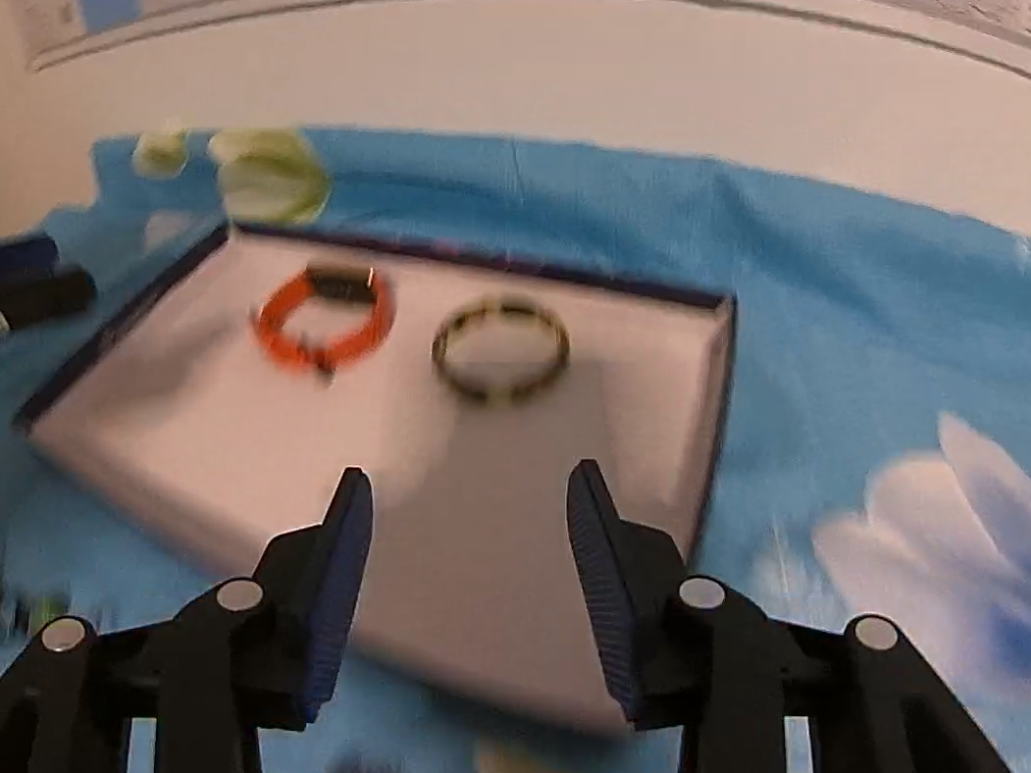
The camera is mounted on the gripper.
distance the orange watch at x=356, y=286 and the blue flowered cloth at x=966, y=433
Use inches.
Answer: 11.9
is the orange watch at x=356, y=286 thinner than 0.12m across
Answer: yes
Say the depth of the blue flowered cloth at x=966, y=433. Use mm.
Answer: 196
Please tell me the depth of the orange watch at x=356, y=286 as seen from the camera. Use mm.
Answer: 300
